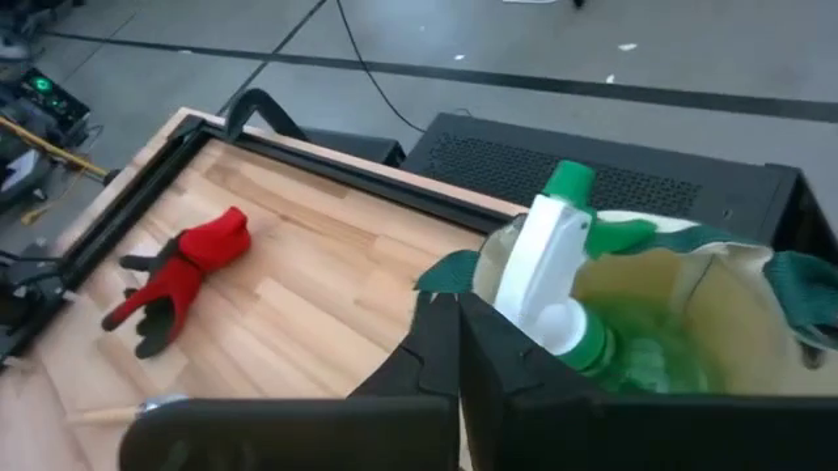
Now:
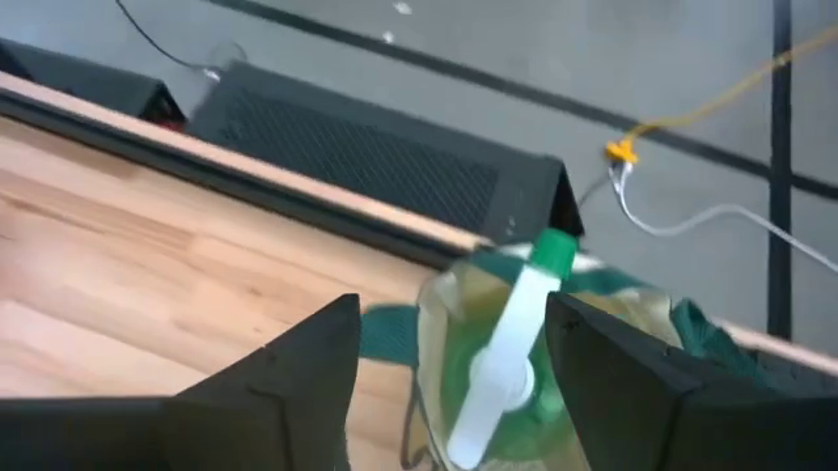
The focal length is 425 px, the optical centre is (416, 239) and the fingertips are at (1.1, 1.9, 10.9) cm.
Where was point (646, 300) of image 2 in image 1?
[736, 255]
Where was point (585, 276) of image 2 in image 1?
[670, 236]
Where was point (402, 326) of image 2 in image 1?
[460, 266]
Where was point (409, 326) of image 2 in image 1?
[467, 266]
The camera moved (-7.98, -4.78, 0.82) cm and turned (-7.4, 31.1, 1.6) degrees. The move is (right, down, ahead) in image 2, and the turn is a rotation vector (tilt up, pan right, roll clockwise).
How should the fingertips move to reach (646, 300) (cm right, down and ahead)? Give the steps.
In image 1: (736, 255)
Lens distortion: small
With the camera's turn undone = (736, 255) rotated by (7.4, -31.1, -1.6) degrees = (460, 197)
Disparity in x = 460 - 646 = -186 px
Pixels from centre = 460 - 416 = 44 px
Depth = (focal length * move right - pixels from centre * move ahead) / disparity = (425 * (-7.98) - 44 * 0.82) / (-186) = (-3391.5 - 36.08) / (-186) = -3427.58 / (-186) = 18.4 cm
Right of the camera ~ 10.1 cm
Down from the camera ~ 2.7 cm
From the fingertips = (right, down, depth) - fingertips = (10.1, 2.7, 18.4) - (1.1, 1.9, 10.9) = (9.0, 0.8, 7.5) cm
Is that point where the fingertips would close? no
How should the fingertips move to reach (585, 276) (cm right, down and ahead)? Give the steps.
In image 1: (670, 236)
Lens distortion: small
With the camera's turn undone = (670, 236) rotated by (7.4, -31.1, -1.6) degrees = (414, 181)
Disparity in x = 414 - 585 = -171 px
Pixels from centre = 414 - 416 = -2 px
Depth = (focal length * move right - pixels from centre * move ahead) / disparity = (425 * (-7.98) - (-2) * 0.82) / (-171) = (-3391.5 - (-1.64)) / (-171) = -3389.86 / (-171) = 19.8 cm
Right of the camera = (x - centre x) * depth / focal length = (585 - 416) * 19.8 / 425 = 7.9 cm
Down from the camera = (y - centre y) * depth / focal length = (276 - 239) * 19.8 / 425 = 1.7 cm
From the fingertips = (right, down, depth) - fingertips = (7.9, 1.7, 19.8) - (1.1, 1.9, 10.9) = (6.8, -0.2, 8.9) cm
Is that point where the fingertips would close? no
